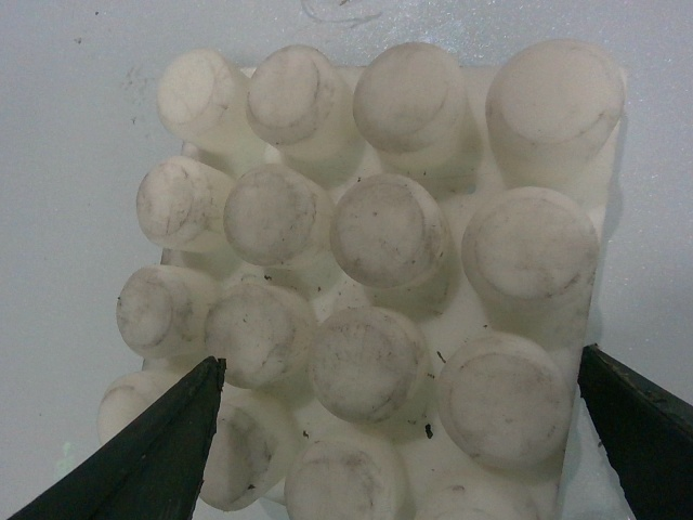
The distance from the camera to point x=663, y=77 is 4 inches.
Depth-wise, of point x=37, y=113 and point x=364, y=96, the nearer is point x=364, y=96.
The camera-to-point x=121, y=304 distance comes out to 5 inches.
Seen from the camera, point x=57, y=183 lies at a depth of 7 inches.
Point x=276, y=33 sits 6 inches from the camera.
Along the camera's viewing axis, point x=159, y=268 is 5 inches out.
